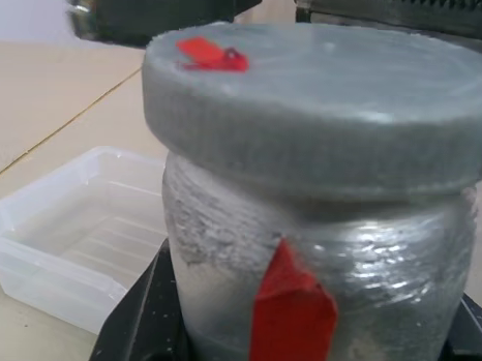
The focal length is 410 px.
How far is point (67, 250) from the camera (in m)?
0.220
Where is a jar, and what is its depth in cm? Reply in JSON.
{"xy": [344, 149], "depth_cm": 5.1}
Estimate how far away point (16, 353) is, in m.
0.162
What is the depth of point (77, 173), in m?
0.222
